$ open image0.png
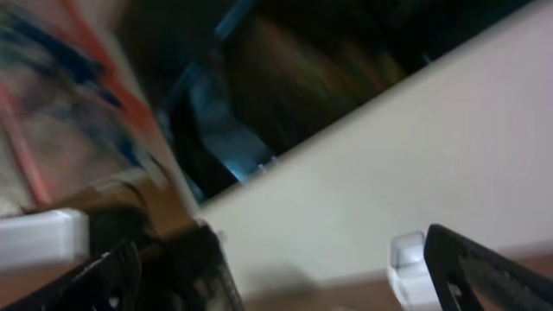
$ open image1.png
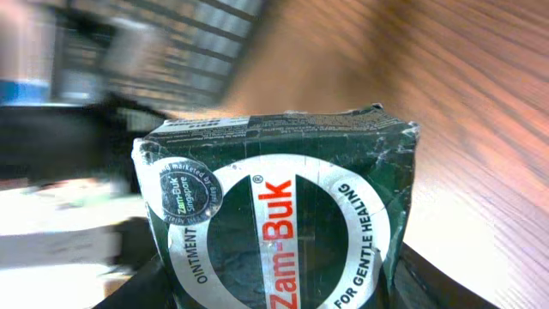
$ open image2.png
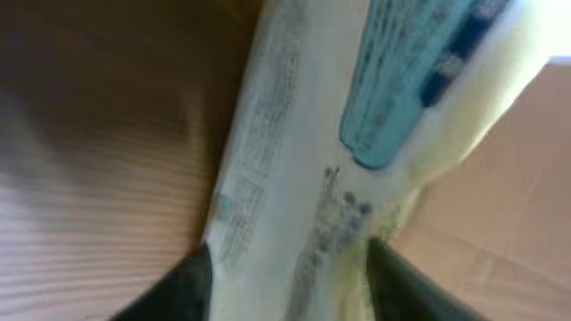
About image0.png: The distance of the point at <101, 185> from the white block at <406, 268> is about 0.960 m.
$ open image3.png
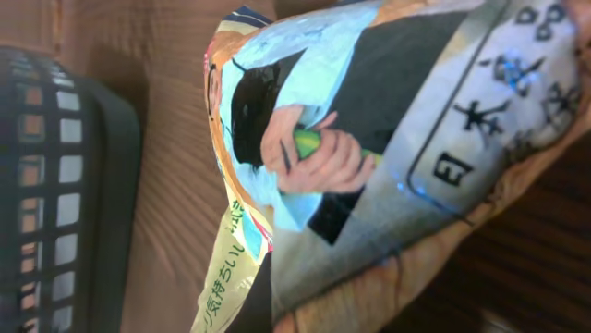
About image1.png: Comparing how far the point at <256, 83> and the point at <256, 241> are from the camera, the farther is the point at <256, 83>.
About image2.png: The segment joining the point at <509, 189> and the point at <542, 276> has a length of 0.160 m.
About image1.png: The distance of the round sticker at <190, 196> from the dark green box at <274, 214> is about 0.020 m.
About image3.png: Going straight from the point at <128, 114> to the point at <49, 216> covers 0.102 m.
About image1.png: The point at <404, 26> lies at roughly 0.257 m from the camera.
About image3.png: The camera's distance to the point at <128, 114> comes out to 0.269 m.
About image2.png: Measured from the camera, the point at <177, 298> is 0.066 m away.
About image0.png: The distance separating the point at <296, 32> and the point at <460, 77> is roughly 0.508 m.
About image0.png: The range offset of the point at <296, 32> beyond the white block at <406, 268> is 0.341 m.
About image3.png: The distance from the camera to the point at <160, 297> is 0.243 m.
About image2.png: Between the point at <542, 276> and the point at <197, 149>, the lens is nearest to the point at <197, 149>.
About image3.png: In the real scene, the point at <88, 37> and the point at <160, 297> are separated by 0.352 m, point to point.
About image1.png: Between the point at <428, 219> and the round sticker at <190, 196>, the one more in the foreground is the round sticker at <190, 196>.
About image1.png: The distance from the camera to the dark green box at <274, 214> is 0.065 m.
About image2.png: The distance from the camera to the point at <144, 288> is 0.145 m.
